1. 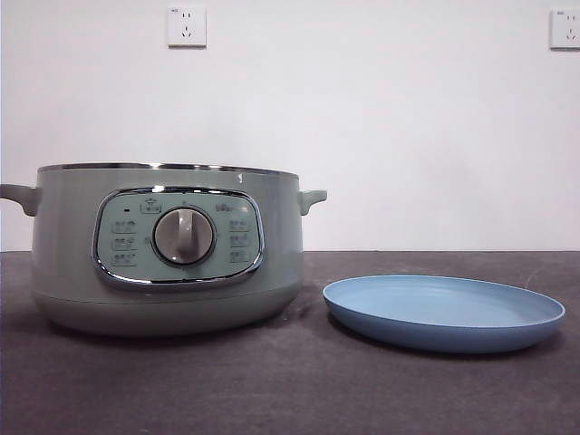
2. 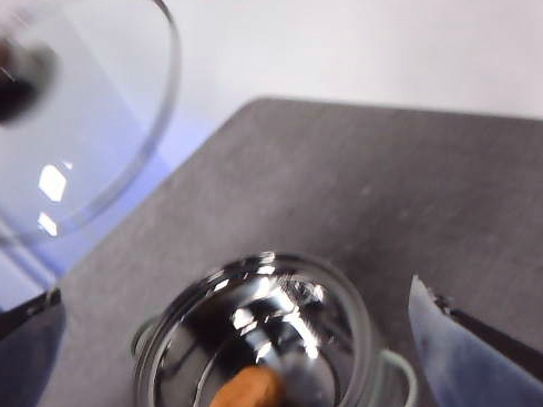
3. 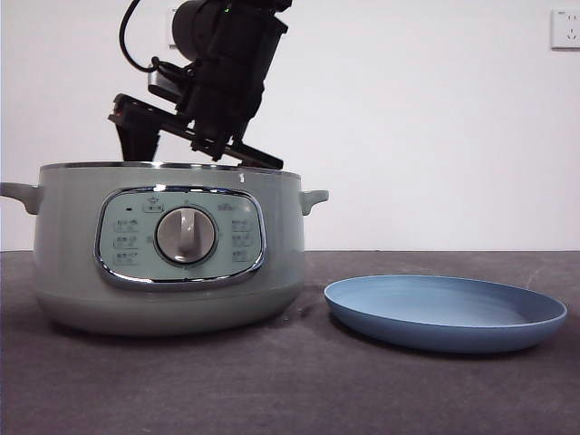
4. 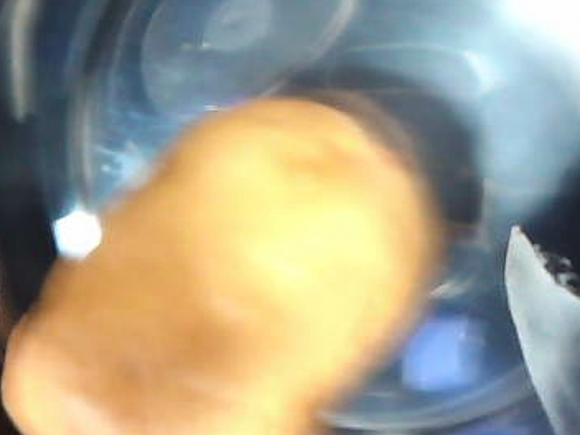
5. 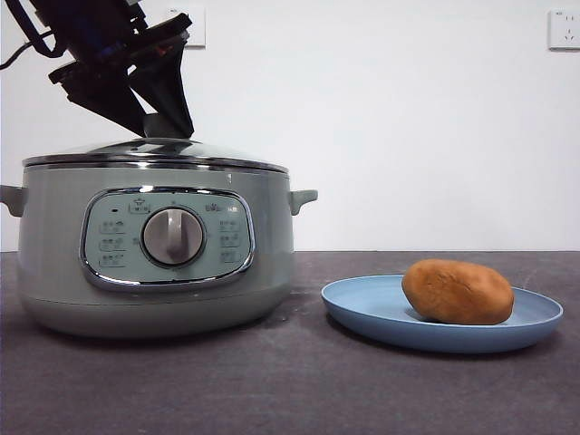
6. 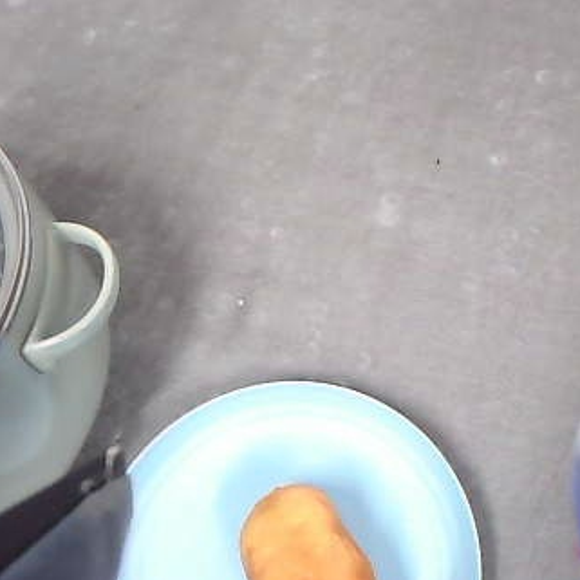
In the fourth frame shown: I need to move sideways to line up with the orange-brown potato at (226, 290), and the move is 5 millimeters left.
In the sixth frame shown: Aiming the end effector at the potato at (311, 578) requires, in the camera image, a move down.
